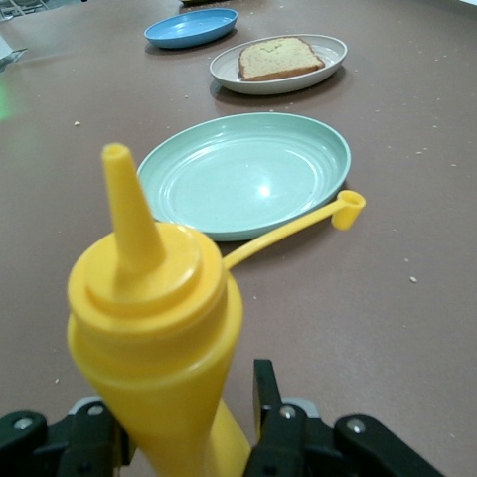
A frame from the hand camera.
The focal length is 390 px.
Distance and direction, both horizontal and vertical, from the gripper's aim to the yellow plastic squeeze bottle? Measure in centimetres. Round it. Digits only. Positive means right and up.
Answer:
(0, 5)
